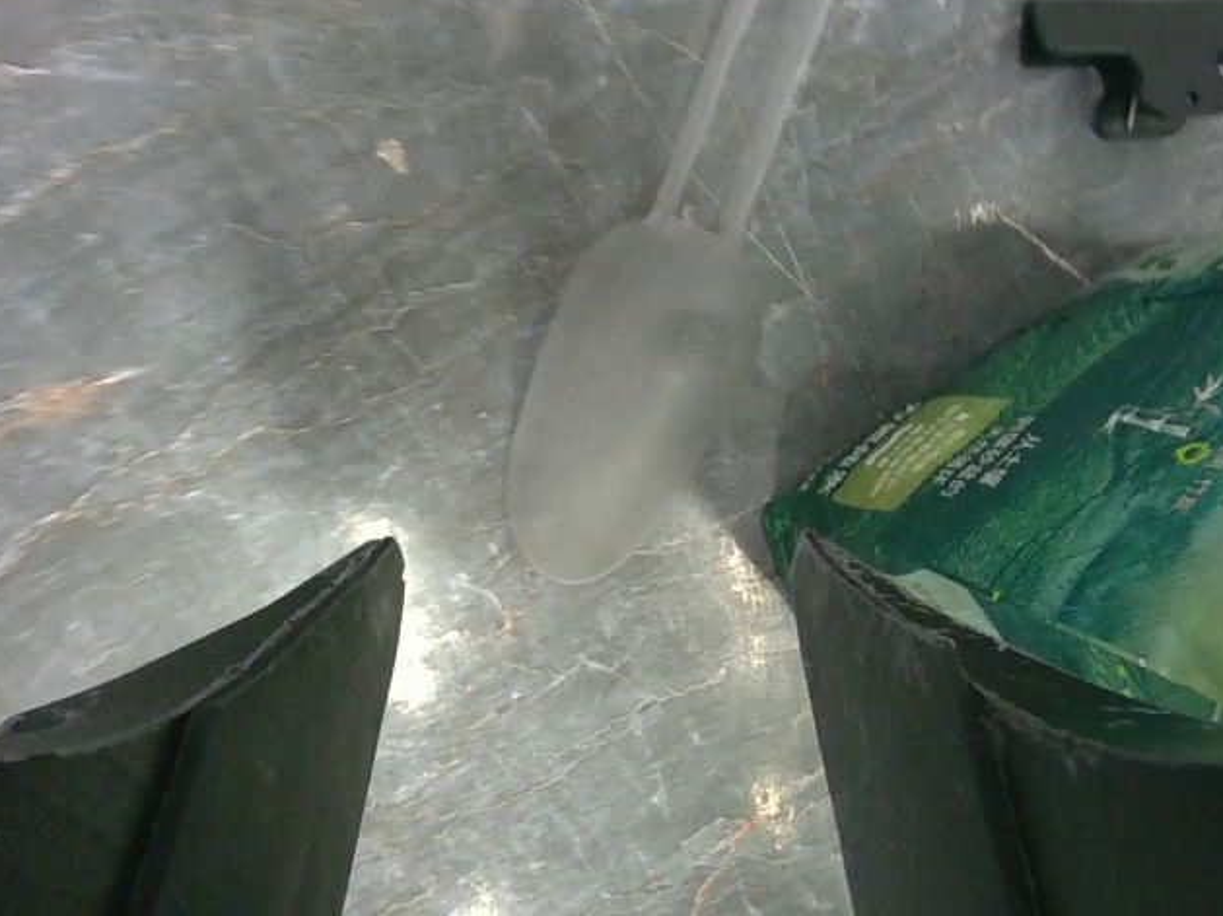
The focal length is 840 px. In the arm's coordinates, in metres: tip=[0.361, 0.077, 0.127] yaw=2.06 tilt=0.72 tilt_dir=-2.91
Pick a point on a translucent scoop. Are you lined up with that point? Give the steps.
Translucent scoop: at (644, 370)
Spot straight below the gripper: (514, 440)
Error right in the picture ≈ 0.042 m
Error up in the picture ≈ 0.021 m
Picture right, in the arm's axes = (cos(yaw), sin(yaw)) = (cos(2.06), sin(2.06)) = (-0.470, 0.883)
Picture up, in the arm's axes = (-sin(yaw), cos(yaw)) = (-0.883, -0.470)
Move = error right × picture right + error up × picture up = 0.042 × (-0.470, 0.883) + 0.021 × (-0.883, -0.470) = (-0.038, 0.027) m
Goal = tip + move = (0.361, 0.077) + (-0.038, 0.027) = (0.323, 0.104) m
Distance to move = √((-0.038)² + 0.027²) = 0.047 m
Lined up (within 0.02 m)? 0.047 ≥ 0.02, so no
